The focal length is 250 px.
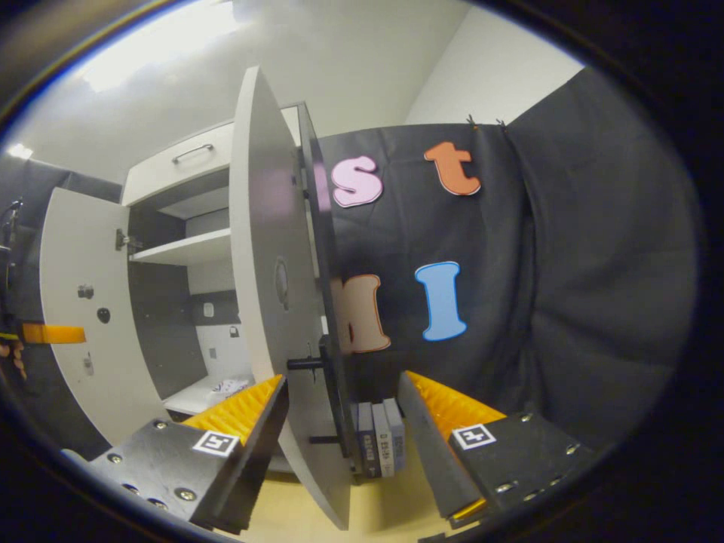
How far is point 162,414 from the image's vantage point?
1.235ft

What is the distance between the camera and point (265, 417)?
0.09m

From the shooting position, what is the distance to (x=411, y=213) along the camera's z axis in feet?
2.77

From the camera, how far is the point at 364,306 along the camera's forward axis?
0.84m

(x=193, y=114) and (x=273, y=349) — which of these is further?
(x=193, y=114)

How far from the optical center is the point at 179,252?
481 mm

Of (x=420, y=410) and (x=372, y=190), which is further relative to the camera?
(x=372, y=190)

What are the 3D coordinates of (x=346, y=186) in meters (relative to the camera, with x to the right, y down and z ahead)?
(-0.056, -0.382, 0.917)

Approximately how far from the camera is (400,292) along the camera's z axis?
0.82 metres

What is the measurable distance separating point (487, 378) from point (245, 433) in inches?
35.46

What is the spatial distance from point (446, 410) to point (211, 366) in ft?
2.87

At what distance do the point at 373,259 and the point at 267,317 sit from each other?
28.19 inches

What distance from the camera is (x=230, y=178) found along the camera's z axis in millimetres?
144

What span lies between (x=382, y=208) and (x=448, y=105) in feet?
3.50

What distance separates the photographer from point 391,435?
443mm

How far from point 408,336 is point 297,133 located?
2.460 ft

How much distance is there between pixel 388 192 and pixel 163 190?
751 millimetres

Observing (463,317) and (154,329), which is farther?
(463,317)

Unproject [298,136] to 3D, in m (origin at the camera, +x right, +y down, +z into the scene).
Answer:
(-0.124, -0.321, 0.423)

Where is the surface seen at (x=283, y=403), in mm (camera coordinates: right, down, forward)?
(-45, 88, 119)

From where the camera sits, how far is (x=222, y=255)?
2.070ft

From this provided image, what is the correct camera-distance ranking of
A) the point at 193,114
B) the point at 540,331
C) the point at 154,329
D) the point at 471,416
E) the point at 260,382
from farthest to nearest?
1. the point at 193,114
2. the point at 540,331
3. the point at 154,329
4. the point at 260,382
5. the point at 471,416

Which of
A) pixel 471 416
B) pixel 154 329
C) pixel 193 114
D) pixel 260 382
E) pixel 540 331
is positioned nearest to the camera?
pixel 471 416
